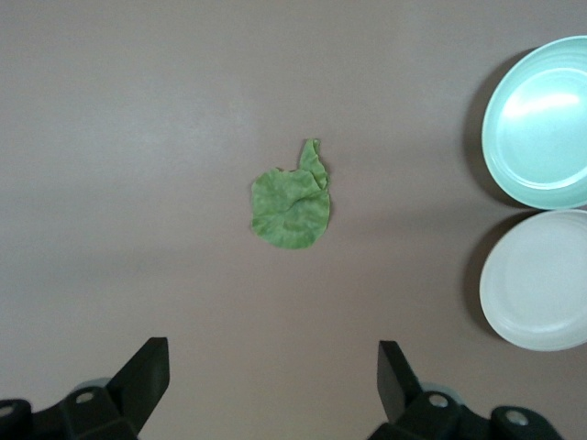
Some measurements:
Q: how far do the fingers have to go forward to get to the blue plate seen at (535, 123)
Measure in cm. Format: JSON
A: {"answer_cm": 28.7}
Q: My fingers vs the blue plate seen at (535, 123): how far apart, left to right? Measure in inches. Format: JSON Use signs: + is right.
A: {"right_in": 12.0}
